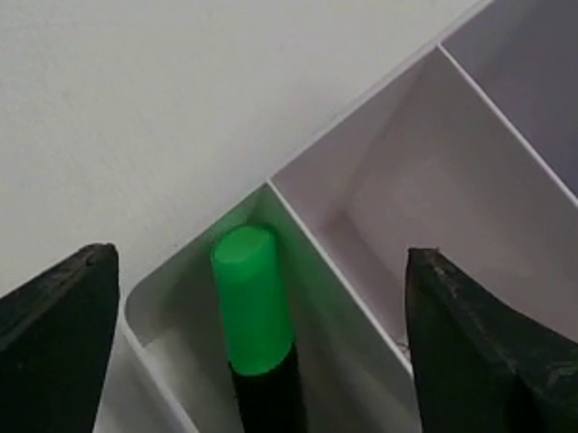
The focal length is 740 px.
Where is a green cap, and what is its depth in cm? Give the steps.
Position in the image: (247, 273)
Opposite edges: (240, 229), (265, 371)
Size in the image = sqrt((265 - 240)**2 + (371 - 229)**2) = 144 px
Real size ~ 3.8 cm
Depth = focal length * real size / size in the image = 740 * 3.8 / 144 = 19.5 cm
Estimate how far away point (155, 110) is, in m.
0.294
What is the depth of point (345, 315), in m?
0.187
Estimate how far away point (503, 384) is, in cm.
7.5
